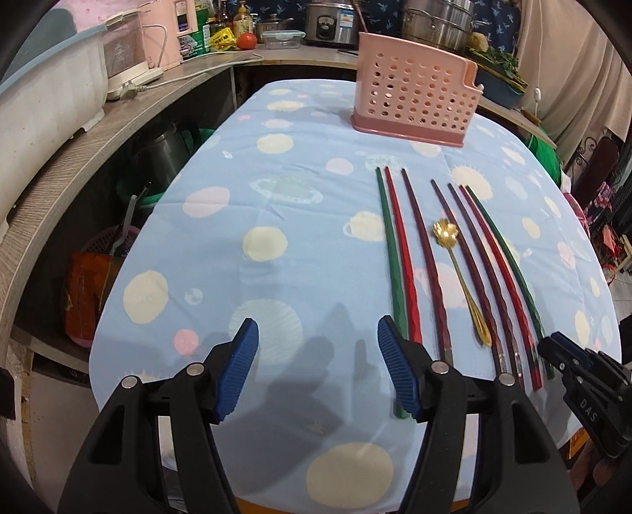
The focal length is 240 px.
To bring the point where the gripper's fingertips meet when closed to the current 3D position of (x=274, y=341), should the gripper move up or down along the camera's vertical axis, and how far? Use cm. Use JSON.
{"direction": "down", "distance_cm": 2.0}

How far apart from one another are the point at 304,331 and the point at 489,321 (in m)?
0.15

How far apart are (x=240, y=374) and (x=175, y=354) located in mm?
84

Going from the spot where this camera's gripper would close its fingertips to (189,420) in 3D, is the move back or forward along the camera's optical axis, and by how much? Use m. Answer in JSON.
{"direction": "back", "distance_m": 0.082}

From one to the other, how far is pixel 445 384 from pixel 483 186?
0.966 feet

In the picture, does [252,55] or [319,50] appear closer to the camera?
[252,55]

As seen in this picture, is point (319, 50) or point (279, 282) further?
point (319, 50)

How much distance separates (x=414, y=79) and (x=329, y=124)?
14.0cm

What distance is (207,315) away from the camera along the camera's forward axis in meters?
0.15

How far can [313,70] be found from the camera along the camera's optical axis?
0.52m

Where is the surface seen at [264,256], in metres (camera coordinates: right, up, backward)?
(-0.041, 0.000, -0.184)

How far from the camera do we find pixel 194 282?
16.8 cm

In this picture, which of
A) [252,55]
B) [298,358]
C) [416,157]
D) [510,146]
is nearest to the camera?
[298,358]

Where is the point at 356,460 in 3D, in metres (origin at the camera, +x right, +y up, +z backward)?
(0.024, -0.122, -0.105)

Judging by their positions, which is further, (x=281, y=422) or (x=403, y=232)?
(x=403, y=232)

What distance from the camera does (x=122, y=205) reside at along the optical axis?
0.45 metres

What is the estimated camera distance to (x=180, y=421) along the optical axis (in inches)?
1.87

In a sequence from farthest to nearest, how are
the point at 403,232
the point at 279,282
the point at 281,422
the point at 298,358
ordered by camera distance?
the point at 403,232, the point at 279,282, the point at 298,358, the point at 281,422

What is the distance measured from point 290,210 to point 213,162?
12.9cm

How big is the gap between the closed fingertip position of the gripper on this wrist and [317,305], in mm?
33

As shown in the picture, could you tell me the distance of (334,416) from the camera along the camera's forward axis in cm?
12.2

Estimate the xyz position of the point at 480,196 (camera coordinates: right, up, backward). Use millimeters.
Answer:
(202, 73, -243)

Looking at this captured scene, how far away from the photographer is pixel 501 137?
15.37 inches

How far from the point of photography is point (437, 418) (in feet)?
0.16

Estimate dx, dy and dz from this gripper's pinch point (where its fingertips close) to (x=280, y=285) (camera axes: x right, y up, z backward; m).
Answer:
(-0.026, 0.014, -0.040)

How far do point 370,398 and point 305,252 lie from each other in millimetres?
115

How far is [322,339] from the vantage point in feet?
0.49
